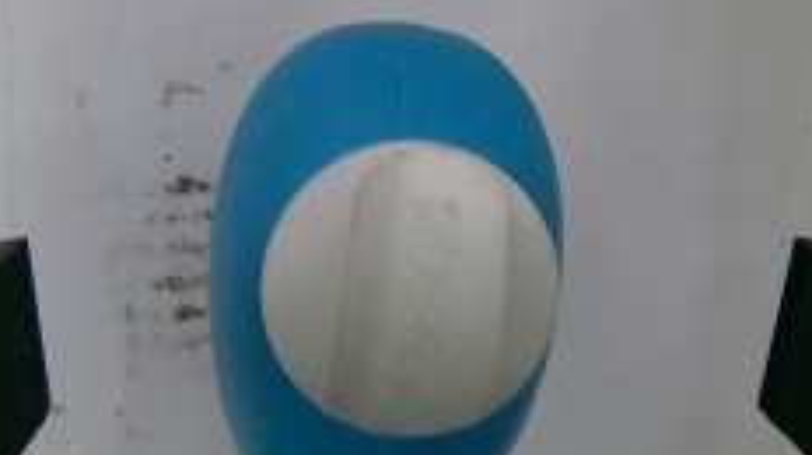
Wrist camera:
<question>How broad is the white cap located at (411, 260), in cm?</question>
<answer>3.2</answer>
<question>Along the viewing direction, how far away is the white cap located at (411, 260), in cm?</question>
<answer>7.4</answer>
